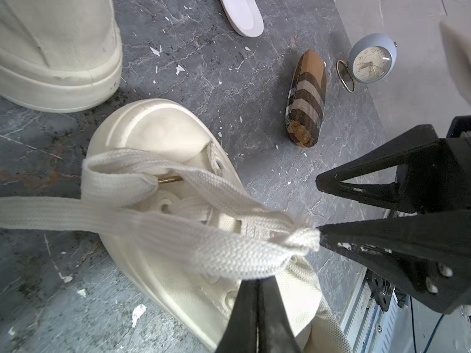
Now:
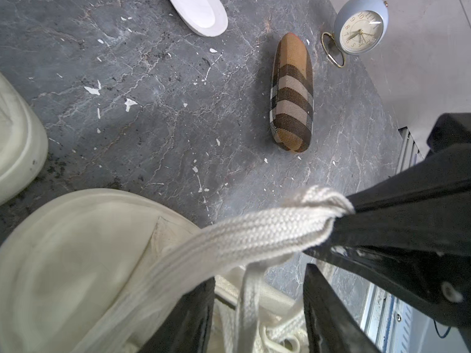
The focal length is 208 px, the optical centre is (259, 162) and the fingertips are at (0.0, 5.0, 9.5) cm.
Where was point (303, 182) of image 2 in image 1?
[306, 176]
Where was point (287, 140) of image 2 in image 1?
[298, 132]
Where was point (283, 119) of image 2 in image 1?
[298, 113]
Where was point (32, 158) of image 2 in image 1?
[115, 80]
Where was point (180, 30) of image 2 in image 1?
[224, 27]
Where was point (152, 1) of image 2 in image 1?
[208, 0]
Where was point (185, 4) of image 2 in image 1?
[233, 8]
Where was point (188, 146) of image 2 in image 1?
[217, 115]
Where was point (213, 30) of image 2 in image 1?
[251, 32]
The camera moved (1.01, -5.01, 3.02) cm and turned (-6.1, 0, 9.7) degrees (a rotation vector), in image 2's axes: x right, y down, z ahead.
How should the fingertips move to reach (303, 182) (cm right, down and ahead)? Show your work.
Same point in image 1: (306, 176)
Lens distortion: small
Without the rotation = (306, 176) rotated by (6.1, 0, -9.7) degrees = (306, 146)
Parallax in y = 146 - 182 = -36 px
Pixels from centre = 146 - 162 = -16 px
Depth = (focal length * move down - pixels from centre * move ahead) / parallax = (208 * (-5.01) - (-16) * 3.02) / (-36) = (-1042.08 - (-48.32)) / (-36) = -993.76 / (-36) = 27.6 cm
Right of the camera ≈ 6.0 cm
Down from the camera ≈ 2.5 cm
From the fingertips = (right, down, depth) - fingertips = (6.0, 2.5, 27.6) - (0.0, 5.0, 9.5) = (6.0, -2.5, 18.1) cm
If I closed now, would that point be between the fingertips? no
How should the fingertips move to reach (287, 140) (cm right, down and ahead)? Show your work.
Same point in image 1: (298, 132)
Lens distortion: small
Without the rotation = (298, 132) rotated by (6.1, 0, -9.7) degrees = (291, 103)
Parallax in y = 103 - 140 = -37 px
Pixels from centre = 103 - 162 = -59 px
Depth = (focal length * move down - pixels from centre * move ahead) / parallax = (208 * (-5.01) - (-59) * 3.02) / (-37) = (-1042.08 - (-178.18)) / (-37) = -863.9 / (-37) = 23.3 cm
Right of the camera ≈ 3.2 cm
Down from the camera ≈ -2.3 cm
From the fingertips = (right, down, depth) - fingertips = (3.2, -2.3, 23.3) - (0.0, 5.0, 9.5) = (3.2, -7.3, 13.8) cm
If I closed now, would that point be between the fingertips? no
